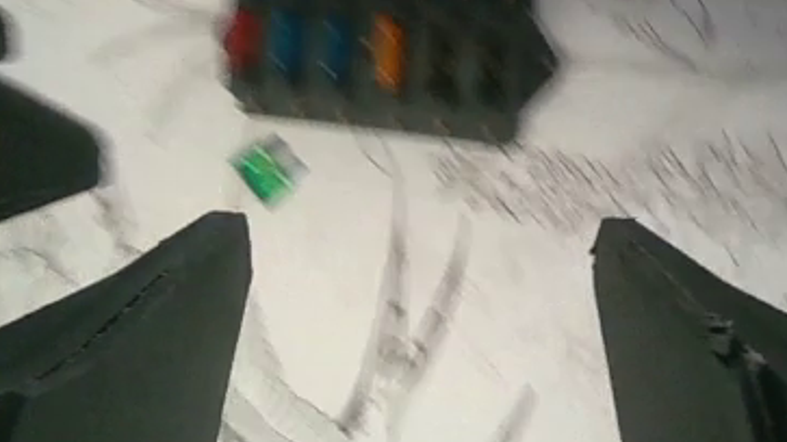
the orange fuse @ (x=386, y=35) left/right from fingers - 0.3 inches to the left.
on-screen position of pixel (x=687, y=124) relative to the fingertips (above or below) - Above.
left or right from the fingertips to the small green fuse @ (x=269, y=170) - Left.
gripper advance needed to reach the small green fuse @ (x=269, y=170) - 3.8 inches.
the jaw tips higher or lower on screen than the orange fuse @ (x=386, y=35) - Lower.
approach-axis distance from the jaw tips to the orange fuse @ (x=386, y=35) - 3.9 inches.
